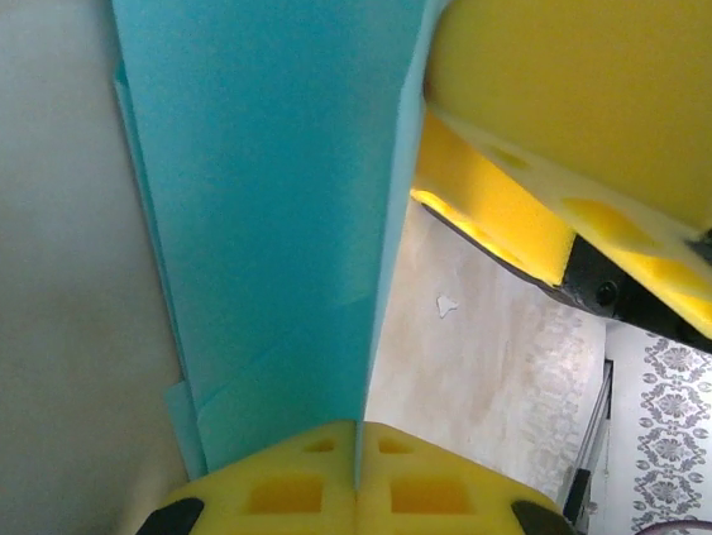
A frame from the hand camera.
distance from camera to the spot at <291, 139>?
2.8 inches

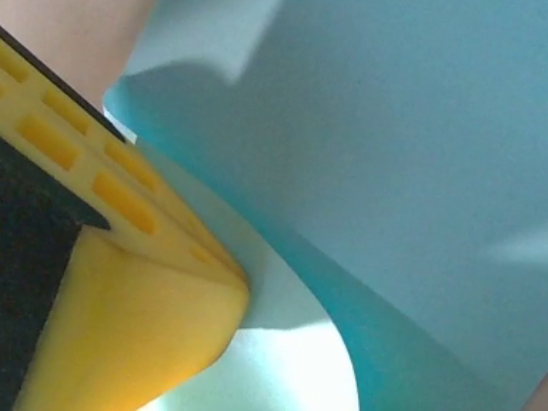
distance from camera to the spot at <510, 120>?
3.2 inches

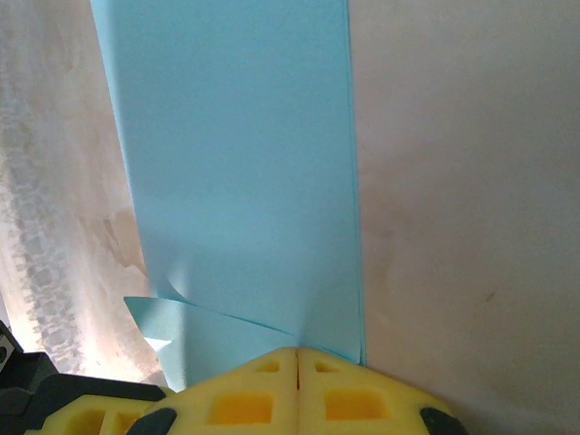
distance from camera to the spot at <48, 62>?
7.1 inches

